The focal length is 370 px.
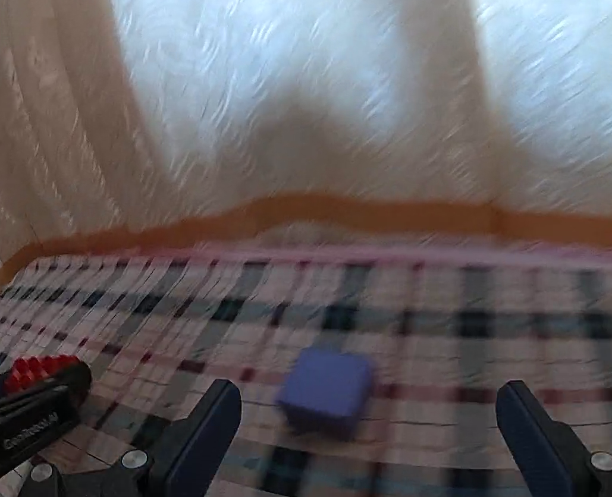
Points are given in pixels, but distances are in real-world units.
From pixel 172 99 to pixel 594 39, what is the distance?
0.303m

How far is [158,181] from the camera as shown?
317 millimetres

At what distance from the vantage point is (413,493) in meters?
0.122

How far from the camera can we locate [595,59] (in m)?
0.152

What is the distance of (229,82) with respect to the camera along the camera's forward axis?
27.2 cm

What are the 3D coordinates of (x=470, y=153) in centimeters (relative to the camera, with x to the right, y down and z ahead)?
(11.2, -6.9, 23.1)

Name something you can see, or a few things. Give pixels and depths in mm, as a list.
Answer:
- purple block [328, 392]: 158 mm

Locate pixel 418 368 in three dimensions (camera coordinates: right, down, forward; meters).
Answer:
(0.059, 0.064, 0.181)

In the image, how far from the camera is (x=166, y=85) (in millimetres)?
256

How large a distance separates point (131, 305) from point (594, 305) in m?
0.358

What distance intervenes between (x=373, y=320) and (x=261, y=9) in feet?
0.822

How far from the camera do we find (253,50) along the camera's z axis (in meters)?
0.263

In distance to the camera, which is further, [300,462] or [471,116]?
[471,116]

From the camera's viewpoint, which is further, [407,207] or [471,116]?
[407,207]

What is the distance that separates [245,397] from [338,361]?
0.192ft

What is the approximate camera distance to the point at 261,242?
327 mm

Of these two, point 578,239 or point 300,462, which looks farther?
point 578,239

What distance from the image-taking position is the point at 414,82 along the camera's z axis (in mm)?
211
